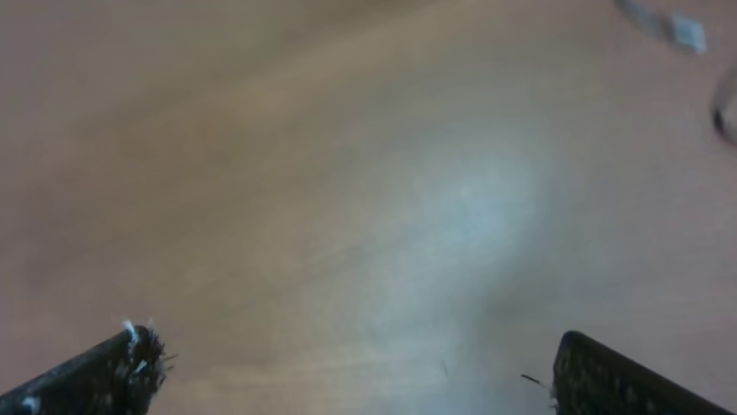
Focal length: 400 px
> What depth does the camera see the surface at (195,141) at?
It's roughly 52.8 centimeters from the lens.
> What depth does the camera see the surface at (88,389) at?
It's roughly 6.8 centimeters from the lens.
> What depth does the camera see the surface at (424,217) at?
It's roughly 42.8 centimeters from the lens.
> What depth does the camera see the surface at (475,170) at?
It's roughly 42.2 centimeters from the lens.
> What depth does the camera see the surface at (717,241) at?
It's roughly 35.4 centimeters from the lens.
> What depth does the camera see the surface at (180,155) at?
It's roughly 53.0 centimeters from the lens.
